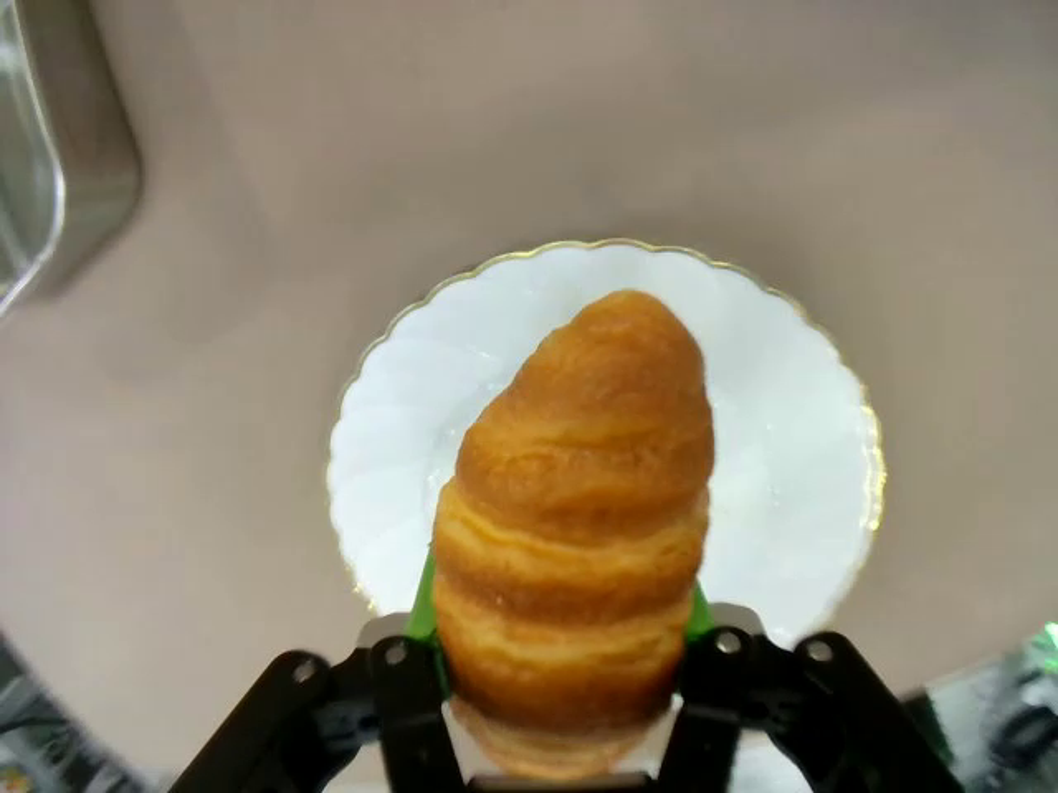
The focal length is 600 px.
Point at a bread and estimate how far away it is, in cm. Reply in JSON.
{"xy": [574, 504], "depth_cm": 9.6}
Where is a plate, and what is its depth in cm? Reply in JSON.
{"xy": [799, 474], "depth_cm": 20.9}
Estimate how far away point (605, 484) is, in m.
0.096
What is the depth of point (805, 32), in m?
0.152
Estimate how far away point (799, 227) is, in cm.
18.2
